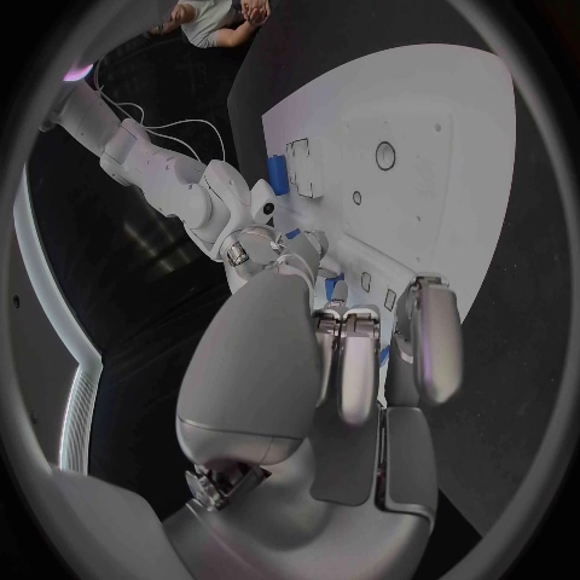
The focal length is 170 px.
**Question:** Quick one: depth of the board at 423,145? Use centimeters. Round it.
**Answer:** about 8 centimeters

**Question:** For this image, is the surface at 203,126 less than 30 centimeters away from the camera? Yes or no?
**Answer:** no

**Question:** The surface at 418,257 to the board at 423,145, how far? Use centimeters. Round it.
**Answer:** about 8 centimeters

